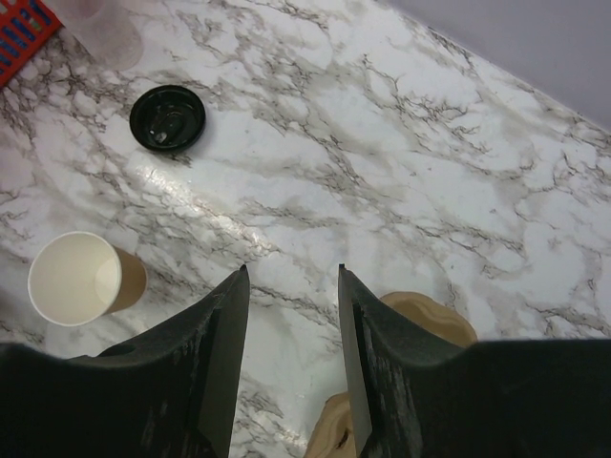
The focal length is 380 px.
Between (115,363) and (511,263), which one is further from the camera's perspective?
(511,263)

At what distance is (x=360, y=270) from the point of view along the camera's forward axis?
0.434 metres

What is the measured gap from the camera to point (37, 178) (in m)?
0.460

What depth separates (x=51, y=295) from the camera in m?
0.358

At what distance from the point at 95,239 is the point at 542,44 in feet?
1.726

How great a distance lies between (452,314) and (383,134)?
0.231 m

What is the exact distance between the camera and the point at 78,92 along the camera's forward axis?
1.572 feet

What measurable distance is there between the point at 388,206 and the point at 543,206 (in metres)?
0.187

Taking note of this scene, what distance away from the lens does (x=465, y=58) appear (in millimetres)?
480

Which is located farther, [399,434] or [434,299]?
[434,299]

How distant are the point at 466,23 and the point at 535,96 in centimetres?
12.7

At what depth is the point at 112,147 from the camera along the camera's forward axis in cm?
46.5

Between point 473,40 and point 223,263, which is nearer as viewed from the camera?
point 223,263

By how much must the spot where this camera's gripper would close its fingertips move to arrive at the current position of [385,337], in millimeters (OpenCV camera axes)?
(23, 4, -67)

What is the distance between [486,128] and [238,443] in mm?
469

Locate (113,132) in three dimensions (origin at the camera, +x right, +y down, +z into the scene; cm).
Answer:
(-24.6, -12.5, 46.9)

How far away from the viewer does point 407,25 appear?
0.490 metres

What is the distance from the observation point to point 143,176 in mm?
458

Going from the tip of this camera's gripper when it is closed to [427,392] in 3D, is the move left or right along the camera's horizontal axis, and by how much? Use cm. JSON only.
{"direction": "right", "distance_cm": 2.2}

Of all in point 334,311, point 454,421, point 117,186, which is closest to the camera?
point 454,421

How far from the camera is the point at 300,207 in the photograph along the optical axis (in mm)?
448

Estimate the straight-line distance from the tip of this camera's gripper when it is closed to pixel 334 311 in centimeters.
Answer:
28.9

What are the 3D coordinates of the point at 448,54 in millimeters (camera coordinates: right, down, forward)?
(181, -228, 481)

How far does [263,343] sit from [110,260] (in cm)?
20.2

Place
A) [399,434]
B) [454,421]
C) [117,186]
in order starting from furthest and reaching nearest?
[117,186], [399,434], [454,421]

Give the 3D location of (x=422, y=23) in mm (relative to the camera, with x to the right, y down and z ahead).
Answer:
(151, -274, 490)

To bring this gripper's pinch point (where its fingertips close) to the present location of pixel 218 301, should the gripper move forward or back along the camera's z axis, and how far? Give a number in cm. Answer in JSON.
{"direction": "back", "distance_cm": 3.8}
